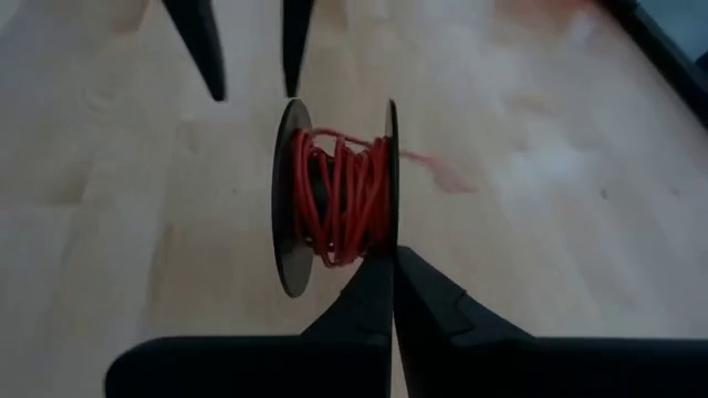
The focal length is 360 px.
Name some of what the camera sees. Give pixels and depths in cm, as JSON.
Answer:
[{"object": "small black spool", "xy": [331, 199], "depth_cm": 11.1}]

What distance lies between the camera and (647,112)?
343mm

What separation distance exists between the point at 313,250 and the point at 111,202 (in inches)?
5.83

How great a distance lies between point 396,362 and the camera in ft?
0.592

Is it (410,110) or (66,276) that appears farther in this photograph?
(410,110)

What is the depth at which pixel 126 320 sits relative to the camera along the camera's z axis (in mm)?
169

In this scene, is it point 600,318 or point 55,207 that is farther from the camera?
point 600,318

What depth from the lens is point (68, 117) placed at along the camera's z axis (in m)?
0.223

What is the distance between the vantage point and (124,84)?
0.805ft

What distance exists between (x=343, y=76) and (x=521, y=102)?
158 millimetres

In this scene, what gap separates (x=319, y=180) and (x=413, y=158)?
6.00 inches

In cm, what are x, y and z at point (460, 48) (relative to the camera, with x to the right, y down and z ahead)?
(10.0, -14.7, 34.3)

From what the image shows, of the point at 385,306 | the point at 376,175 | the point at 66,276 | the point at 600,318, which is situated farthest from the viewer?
the point at 600,318

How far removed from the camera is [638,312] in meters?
0.222

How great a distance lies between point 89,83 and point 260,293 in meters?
0.191

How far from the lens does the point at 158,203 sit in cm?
20.3

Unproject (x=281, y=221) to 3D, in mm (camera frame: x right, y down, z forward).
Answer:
(-22, 6, 107)

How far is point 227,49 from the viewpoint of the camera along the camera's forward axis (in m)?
0.283
